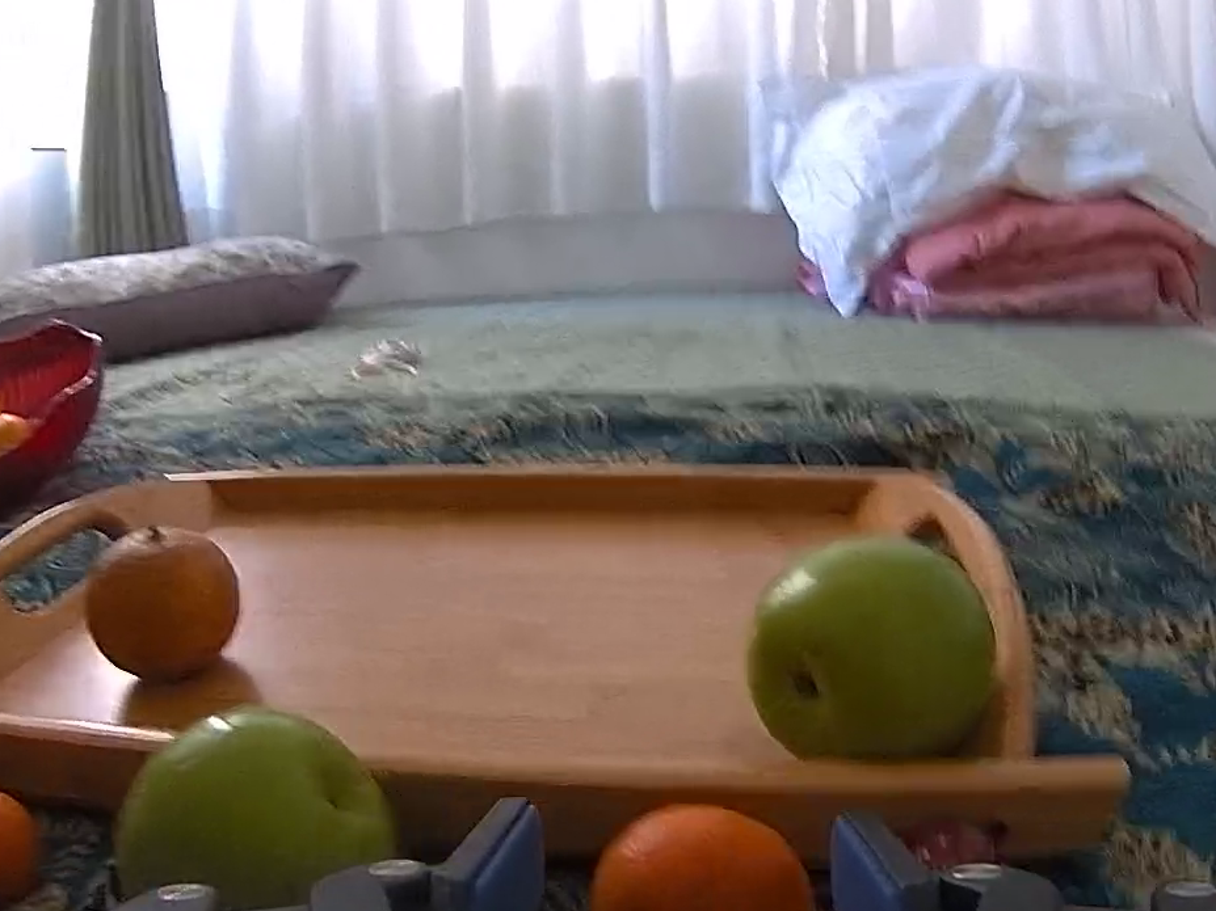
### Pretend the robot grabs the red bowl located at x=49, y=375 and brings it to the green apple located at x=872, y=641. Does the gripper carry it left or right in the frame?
Right

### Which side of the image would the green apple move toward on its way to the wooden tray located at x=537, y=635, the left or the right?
Left

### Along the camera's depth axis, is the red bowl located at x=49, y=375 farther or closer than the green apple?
Farther

